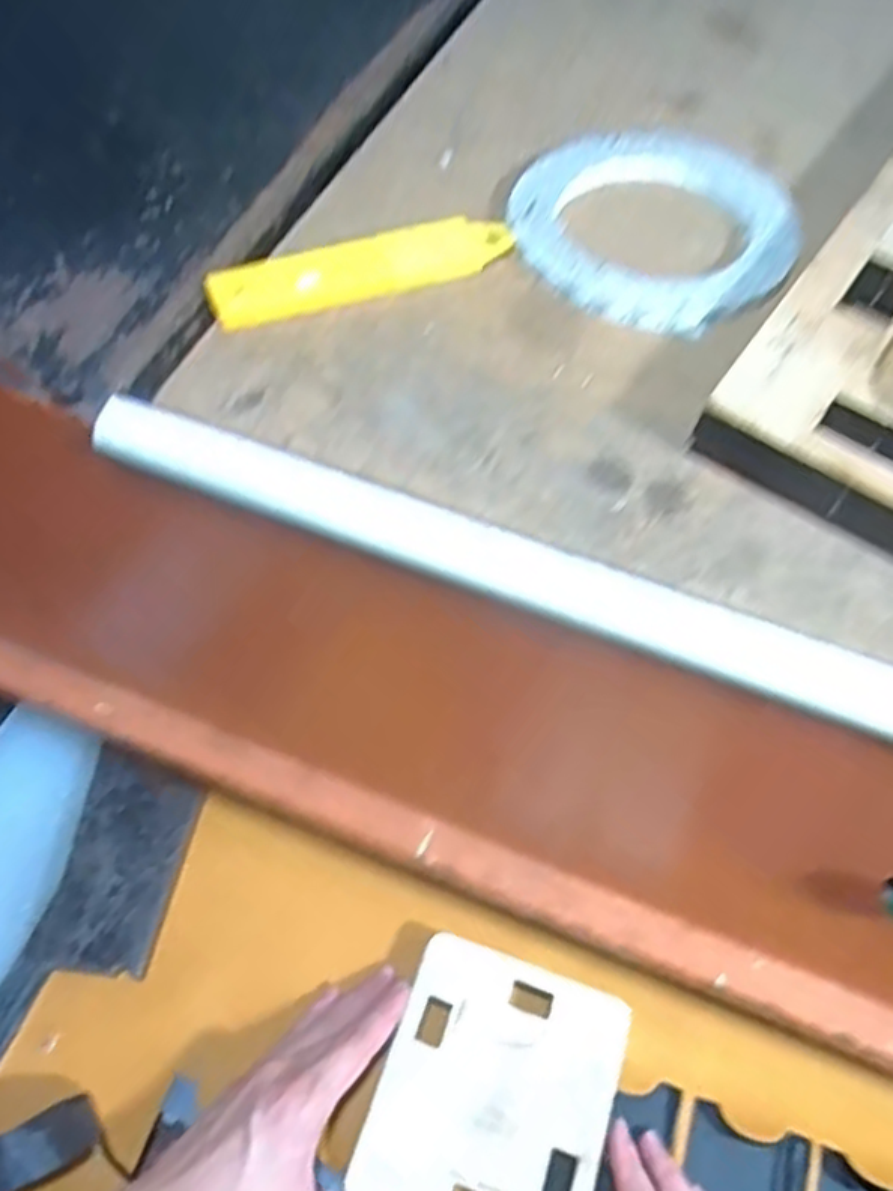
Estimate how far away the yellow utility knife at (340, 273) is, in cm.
36.9
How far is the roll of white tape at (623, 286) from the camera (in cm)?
39.8
